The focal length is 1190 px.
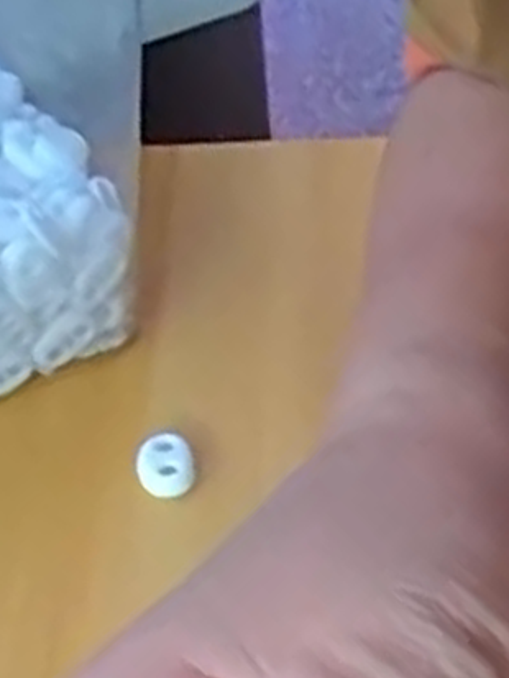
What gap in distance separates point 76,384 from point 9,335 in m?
0.03

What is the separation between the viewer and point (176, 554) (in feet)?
1.02

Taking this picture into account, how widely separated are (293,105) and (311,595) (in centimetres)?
165.5

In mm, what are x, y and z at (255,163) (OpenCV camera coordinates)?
(1, -69, 483)

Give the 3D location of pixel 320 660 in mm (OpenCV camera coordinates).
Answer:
(7, 36, 130)

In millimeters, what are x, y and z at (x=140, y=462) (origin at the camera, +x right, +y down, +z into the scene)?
(-31, 34, 329)

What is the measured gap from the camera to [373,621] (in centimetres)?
13.3

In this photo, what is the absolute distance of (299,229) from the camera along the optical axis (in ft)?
1.48

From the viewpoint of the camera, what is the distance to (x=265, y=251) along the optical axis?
1.436ft

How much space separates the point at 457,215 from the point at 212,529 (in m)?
0.11

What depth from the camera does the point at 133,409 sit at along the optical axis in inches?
13.97

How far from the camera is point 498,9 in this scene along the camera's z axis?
274 millimetres

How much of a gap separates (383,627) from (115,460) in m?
0.21

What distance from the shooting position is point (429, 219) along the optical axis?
0.27 meters

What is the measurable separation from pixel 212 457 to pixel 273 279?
106 millimetres

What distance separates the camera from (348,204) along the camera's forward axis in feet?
1.50

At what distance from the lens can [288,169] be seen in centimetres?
48.0
